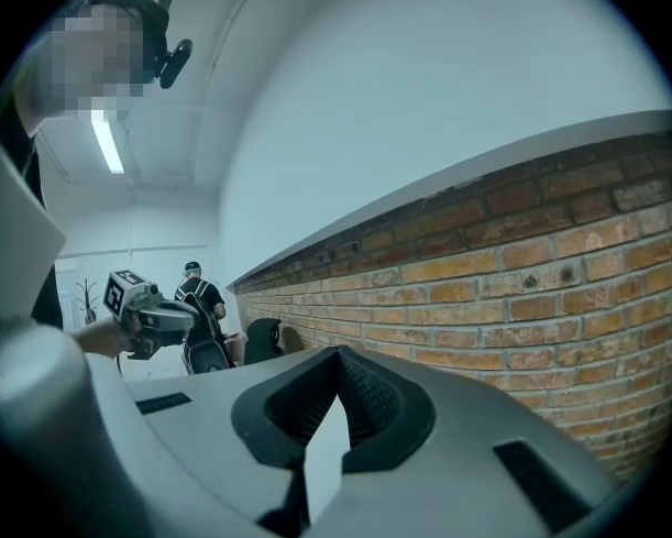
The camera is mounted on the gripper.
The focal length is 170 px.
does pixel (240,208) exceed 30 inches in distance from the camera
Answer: Yes.
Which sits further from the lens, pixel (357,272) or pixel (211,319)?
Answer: Pixel (211,319).
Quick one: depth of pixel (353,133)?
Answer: About 13.5 inches.
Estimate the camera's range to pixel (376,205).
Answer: About 14.0 inches.
